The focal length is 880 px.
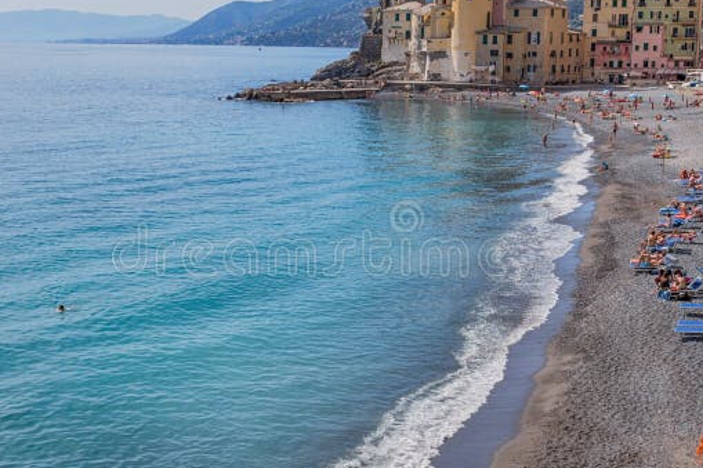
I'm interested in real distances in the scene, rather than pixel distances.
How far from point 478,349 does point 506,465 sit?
806cm

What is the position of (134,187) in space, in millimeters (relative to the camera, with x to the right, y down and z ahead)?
(-14449, -3129, 58004)

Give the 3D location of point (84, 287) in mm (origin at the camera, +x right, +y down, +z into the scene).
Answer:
(-10555, 2133, 34388)

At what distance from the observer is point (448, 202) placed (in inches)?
2111

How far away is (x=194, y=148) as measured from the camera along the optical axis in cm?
7820

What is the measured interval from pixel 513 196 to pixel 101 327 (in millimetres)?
32100

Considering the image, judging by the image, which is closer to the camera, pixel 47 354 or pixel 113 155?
pixel 47 354

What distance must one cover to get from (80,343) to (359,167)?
4034cm

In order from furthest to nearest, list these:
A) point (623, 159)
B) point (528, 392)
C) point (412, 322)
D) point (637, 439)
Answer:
point (623, 159) → point (412, 322) → point (528, 392) → point (637, 439)

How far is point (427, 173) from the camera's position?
212 ft

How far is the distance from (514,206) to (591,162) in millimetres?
17681

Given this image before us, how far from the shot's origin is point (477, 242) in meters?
42.9

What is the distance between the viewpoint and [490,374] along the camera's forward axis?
85.9ft

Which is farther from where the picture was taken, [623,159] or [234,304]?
[623,159]

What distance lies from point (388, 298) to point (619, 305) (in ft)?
27.6

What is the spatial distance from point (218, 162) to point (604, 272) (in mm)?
39953

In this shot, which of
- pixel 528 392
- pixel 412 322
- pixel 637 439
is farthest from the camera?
pixel 412 322

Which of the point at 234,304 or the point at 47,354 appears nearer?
the point at 47,354

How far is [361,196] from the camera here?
5550 cm

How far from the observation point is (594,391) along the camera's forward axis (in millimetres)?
24156

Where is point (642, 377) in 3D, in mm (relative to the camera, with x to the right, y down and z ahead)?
(8086, 3991, 24663)

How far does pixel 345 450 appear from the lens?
2143 cm

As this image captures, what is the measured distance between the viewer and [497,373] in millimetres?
26280
